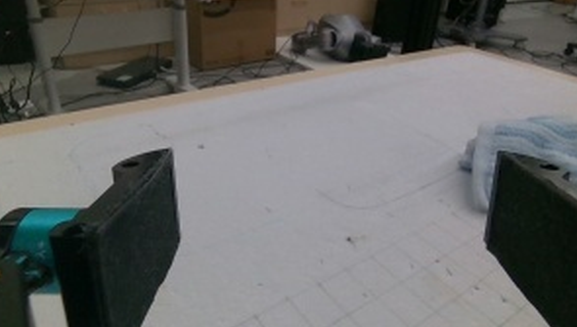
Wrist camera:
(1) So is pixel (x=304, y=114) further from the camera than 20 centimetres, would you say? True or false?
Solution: True.
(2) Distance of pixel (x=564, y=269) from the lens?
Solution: 7.6 centimetres.
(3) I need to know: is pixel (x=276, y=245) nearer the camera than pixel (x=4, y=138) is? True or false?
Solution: True.
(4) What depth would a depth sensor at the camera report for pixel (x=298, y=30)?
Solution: 292.5 centimetres.
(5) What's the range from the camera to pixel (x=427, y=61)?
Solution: 61.8 centimetres.
